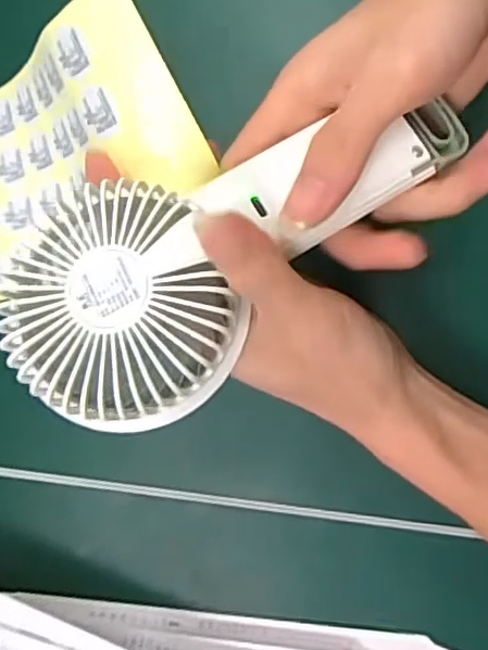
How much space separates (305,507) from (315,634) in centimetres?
5.4

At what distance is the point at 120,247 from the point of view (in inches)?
8.04

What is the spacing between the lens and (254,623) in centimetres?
33.6

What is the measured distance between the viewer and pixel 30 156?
30.7 cm

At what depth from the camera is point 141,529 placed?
33.6cm

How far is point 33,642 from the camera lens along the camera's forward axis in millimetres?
313

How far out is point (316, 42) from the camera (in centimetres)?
21.2

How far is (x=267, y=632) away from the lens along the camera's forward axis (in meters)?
0.333

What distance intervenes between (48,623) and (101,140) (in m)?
0.218

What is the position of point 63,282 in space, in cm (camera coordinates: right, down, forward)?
(-6.0, -1.7, 20.4)

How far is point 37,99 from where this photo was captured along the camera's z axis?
0.941 ft

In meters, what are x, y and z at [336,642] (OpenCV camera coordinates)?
(0.043, 0.139, 0.331)

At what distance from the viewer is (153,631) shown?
13.03 inches

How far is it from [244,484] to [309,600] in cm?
5.9

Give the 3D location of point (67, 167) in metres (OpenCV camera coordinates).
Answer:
(-0.087, -0.080, 0.290)
